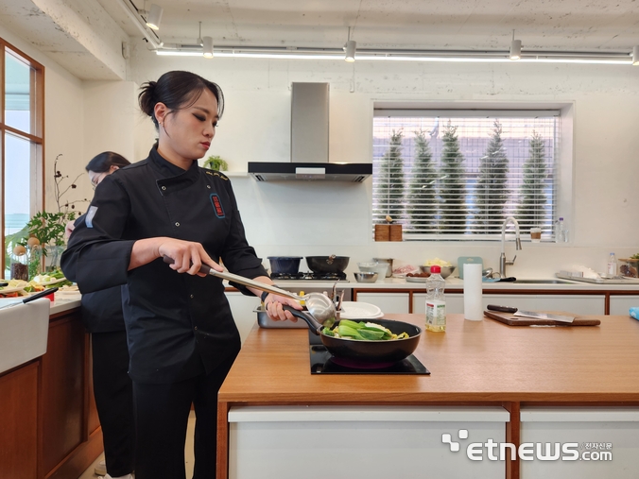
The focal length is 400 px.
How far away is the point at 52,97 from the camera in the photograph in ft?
10.3

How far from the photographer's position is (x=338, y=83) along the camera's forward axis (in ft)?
12.6

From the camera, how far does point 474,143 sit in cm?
415

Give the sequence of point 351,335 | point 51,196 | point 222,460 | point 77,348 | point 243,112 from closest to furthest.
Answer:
point 222,460 < point 351,335 < point 77,348 < point 51,196 < point 243,112

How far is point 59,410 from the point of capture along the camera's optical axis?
194 centimetres

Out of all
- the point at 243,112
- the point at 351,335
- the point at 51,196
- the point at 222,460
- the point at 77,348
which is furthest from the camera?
the point at 243,112

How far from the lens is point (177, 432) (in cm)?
128

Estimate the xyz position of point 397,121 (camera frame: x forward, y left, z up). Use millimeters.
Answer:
(4120, -799, 1210)

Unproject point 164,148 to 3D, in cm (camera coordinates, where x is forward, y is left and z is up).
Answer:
(139, 54, 32)

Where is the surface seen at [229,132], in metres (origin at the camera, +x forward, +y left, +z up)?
(3.83, 0.86, 1.02)

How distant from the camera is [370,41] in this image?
3766 millimetres

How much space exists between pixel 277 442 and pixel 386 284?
2300 millimetres

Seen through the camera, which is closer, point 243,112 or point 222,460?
point 222,460

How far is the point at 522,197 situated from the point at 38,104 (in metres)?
4.37

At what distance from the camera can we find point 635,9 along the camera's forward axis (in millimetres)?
3227

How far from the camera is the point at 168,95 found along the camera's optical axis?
4.40ft

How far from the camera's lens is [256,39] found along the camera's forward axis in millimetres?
3718

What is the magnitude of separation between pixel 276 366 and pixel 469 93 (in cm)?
363

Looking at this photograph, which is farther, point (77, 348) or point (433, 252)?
point (433, 252)

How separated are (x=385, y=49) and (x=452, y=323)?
2.88m

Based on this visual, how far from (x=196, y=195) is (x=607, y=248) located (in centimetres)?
410

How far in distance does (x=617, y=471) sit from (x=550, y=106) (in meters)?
3.87

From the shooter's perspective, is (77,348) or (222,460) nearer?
(222,460)
